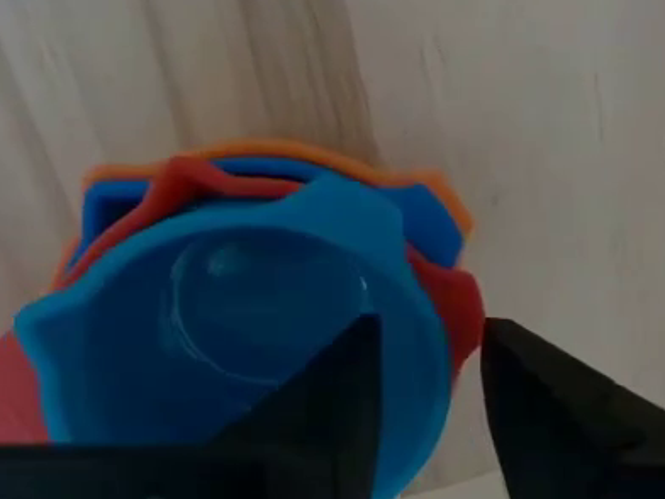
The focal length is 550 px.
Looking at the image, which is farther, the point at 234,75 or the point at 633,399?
the point at 234,75

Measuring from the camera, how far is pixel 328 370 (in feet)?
0.260

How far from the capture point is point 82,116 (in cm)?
15.2

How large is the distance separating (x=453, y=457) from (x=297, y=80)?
0.135m

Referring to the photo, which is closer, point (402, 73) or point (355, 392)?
point (355, 392)

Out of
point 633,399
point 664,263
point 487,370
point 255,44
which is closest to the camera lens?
point 633,399

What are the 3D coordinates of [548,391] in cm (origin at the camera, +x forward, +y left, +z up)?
(7.0, -2.9, -1.9)

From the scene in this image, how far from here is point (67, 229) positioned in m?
0.160

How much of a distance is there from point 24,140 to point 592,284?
6.79 inches

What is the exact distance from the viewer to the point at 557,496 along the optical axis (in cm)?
6.8

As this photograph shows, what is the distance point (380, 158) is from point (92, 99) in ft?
0.257

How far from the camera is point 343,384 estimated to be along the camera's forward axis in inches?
2.99

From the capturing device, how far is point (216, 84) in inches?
5.95

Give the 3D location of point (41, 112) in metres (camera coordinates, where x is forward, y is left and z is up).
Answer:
(0.151, 0.076, 0.036)

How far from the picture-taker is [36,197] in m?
0.157

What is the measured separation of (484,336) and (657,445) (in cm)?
4.4

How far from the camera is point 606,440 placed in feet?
0.189
